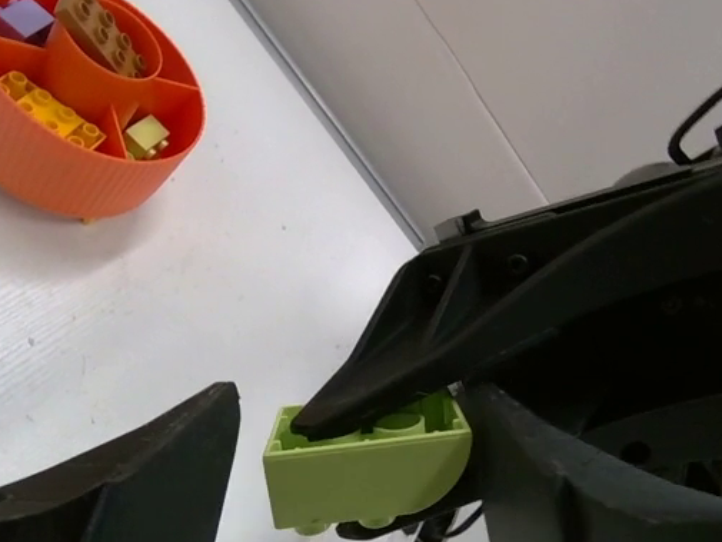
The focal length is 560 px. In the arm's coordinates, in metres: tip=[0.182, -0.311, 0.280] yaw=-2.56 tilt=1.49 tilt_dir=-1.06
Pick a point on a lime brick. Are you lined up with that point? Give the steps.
Lime brick: pixel (365, 475)
Going straight down, the gripper lands at: (349, 393)
Error right in the image: about -0.001 m
Error up in the image: about -0.025 m
Image right, in the arm's axes = (cos(yaw), sin(yaw)) = (cos(-2.56), sin(-2.56)) = (-0.836, -0.549)
Image up, in the arm's axes = (-sin(yaw), cos(yaw)) = (0.549, -0.836)
Move = error right * image right + error up * image up = -0.001 * (-0.836, -0.549) + (-0.025) * (0.549, -0.836) = (-0.013, 0.021) m
Target = tip + move = (0.182, -0.311) + (-0.013, 0.021) = (0.169, -0.290) m
Distance to move = sqrt((-0.013)^2 + 0.021^2) = 0.025 m
Lined up (within 0.02 m)? 0.025 >= 0.02, so no
